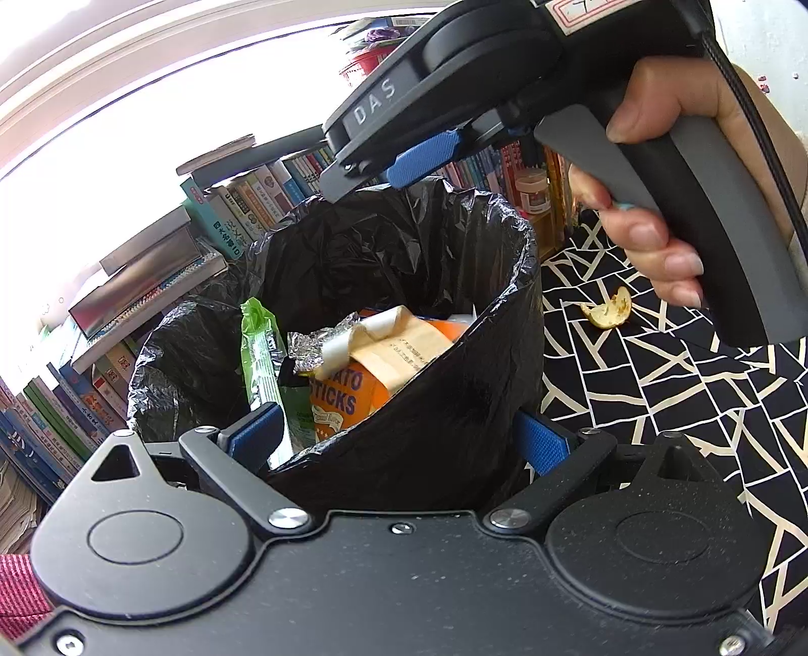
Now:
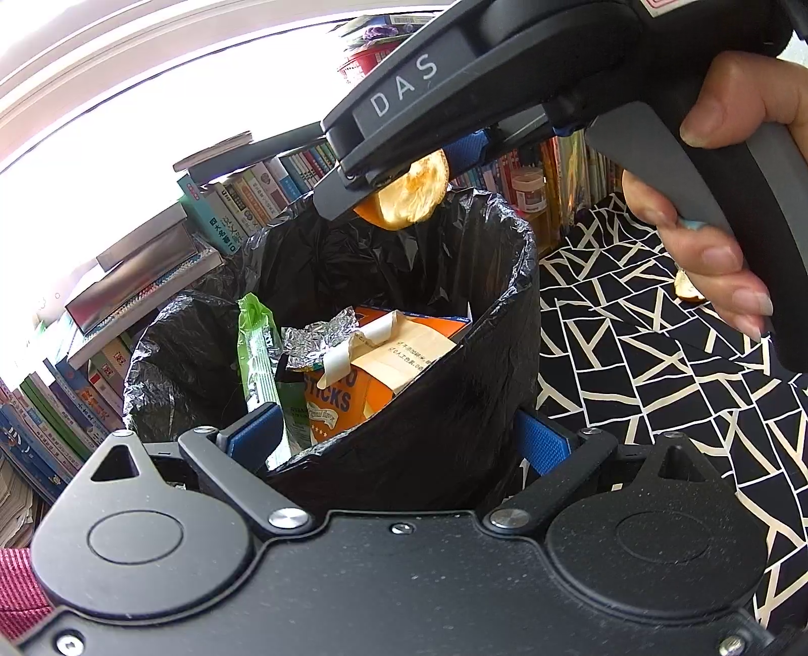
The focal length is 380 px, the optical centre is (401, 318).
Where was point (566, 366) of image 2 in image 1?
[572, 367]
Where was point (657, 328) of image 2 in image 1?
[662, 328]
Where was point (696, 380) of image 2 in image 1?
[702, 379]
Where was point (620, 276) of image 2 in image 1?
[625, 277]
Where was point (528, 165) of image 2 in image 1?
[532, 166]
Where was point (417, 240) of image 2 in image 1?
[420, 243]
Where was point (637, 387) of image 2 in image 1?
[643, 388]
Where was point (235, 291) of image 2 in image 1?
[239, 297]
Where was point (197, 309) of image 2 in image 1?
[201, 314]
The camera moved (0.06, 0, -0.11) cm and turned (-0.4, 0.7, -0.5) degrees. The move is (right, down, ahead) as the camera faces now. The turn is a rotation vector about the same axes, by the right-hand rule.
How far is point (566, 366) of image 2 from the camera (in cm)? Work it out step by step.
Same point in image 1: (572, 367)
Lens distortion: too large to triangulate
Depth by eye ~ 41.9 cm
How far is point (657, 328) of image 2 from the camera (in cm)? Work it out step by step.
Same point in image 1: (662, 328)
Lens distortion: too large to triangulate
Depth by eye ~ 41.6 cm
